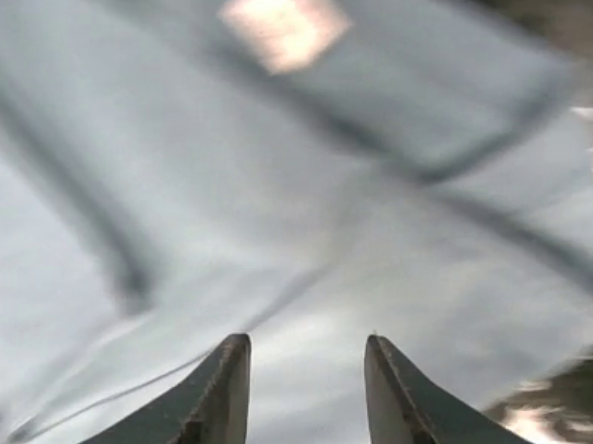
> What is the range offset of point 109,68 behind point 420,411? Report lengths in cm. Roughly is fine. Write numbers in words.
twelve centimetres
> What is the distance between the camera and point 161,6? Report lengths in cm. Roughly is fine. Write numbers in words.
twenty centimetres
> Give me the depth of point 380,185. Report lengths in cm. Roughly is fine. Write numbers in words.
twenty centimetres
